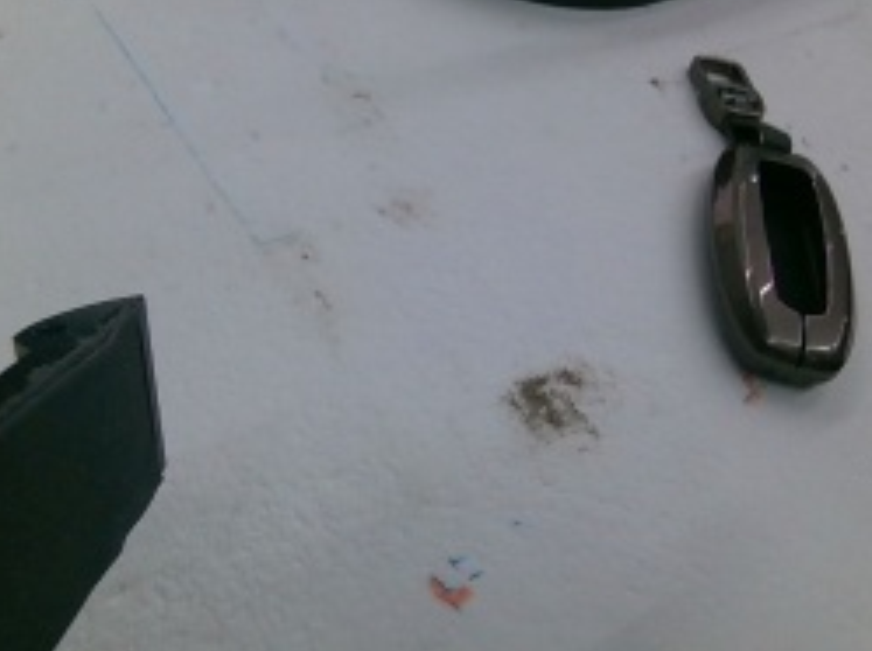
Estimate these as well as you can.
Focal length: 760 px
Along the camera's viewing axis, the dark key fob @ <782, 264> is 21.4 centimetres out.
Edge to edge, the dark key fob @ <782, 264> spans 4.0 centimetres.
